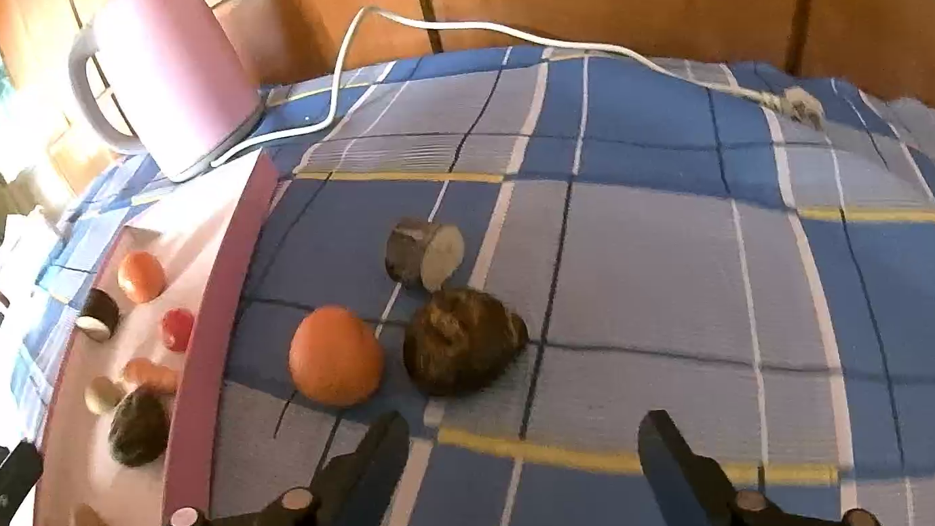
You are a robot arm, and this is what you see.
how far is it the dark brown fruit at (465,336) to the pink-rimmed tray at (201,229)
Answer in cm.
26.1 cm
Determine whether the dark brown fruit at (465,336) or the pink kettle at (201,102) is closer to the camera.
I'd say the dark brown fruit.
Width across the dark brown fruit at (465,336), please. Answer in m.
My estimate is 0.040 m.
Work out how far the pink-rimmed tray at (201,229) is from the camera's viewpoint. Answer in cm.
That's 25.2 cm.
